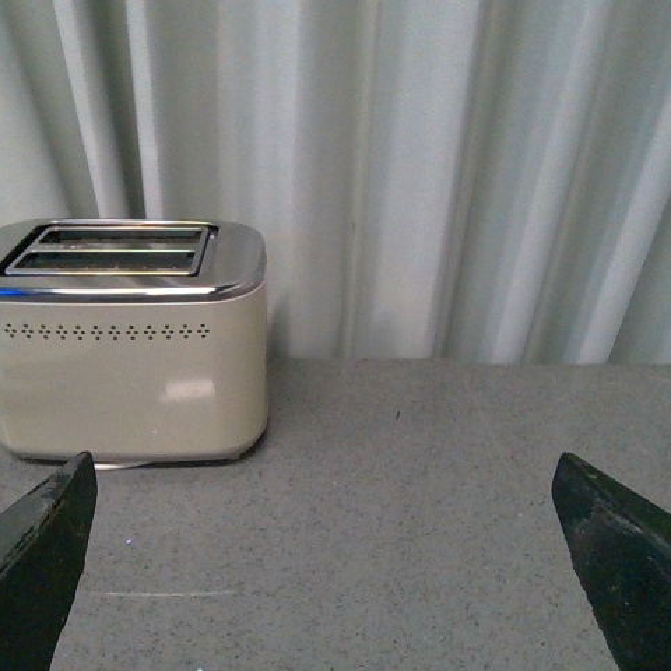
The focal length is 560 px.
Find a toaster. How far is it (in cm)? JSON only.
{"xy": [116, 332], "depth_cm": 41.9}
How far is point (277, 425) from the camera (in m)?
0.557
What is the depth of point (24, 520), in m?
0.078
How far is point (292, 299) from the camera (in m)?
0.640
